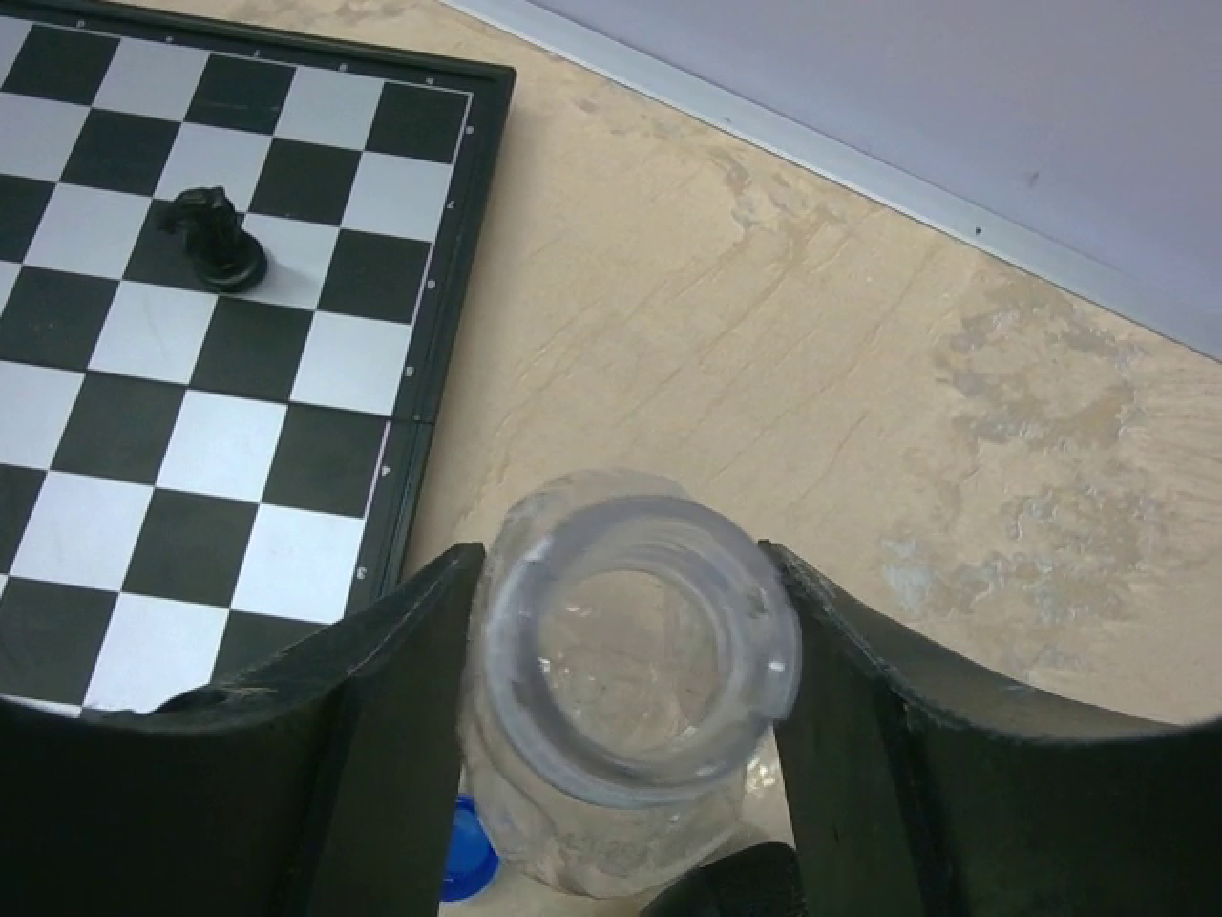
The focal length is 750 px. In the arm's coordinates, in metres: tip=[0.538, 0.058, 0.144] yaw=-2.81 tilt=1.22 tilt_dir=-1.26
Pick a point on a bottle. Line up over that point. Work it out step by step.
Bottle: pixel (684, 692)
Going straight down, the gripper lands at: (618, 560)
Gap right in the picture ≈ 0.011 m
Gap up in the picture ≈ -0.026 m
Picture right, in the arm's axes = (cos(yaw), sin(yaw)) = (cos(-2.81), sin(-2.81)) = (-0.946, -0.326)
Picture up, in the arm's axes = (-sin(yaw), cos(yaw)) = (0.326, -0.946)
Move = gap right × picture right + gap up × picture up = 0.011 × (-0.946, -0.326) + (-0.026) × (0.326, -0.946) = (-0.019, 0.021) m
Target = tip + move = (0.538, 0.058) + (-0.019, 0.021) = (0.519, 0.079) m
Length of the move = √((-0.019)² + 0.021²) = 0.028 m
Lined up before the move (within 0.02 m)? 0.028 ≥ 0.02, so no
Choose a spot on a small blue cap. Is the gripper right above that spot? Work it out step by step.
Small blue cap: pixel (472, 860)
Going straight down, the gripper lands at: (618, 560)
Gap right in the picture ≈ -0.039 m
Gap up in the picture ≈ -0.070 m
Picture right, in the arm's axes = (cos(yaw), sin(yaw)) = (cos(-2.81), sin(-2.81)) = (-0.946, -0.326)
Picture up, in the arm's axes = (-sin(yaw), cos(yaw)) = (0.326, -0.946)
Move = gap right × picture right + gap up × picture up = -0.039 × (-0.946, -0.326) + (-0.070) × (0.326, -0.946) = (0.014, 0.079) m
Target = tip + move = (0.538, 0.058) + (0.014, 0.079) = (0.552, 0.137) m
Length of the move = √(0.014² + 0.079²) = 0.080 m
Lined up (within 0.02 m)? 0.080 ≥ 0.02, so no
